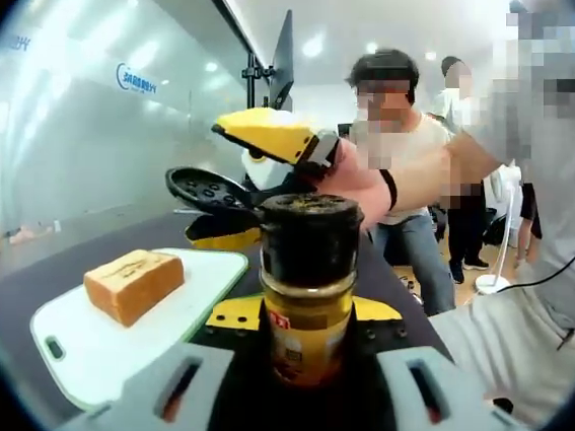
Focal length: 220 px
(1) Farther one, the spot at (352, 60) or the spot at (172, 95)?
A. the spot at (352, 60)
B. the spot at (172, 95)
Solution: A. the spot at (352, 60)
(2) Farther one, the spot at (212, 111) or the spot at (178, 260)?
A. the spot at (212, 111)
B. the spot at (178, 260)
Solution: A. the spot at (212, 111)
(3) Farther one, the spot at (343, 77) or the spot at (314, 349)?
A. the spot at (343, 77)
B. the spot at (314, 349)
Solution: A. the spot at (343, 77)
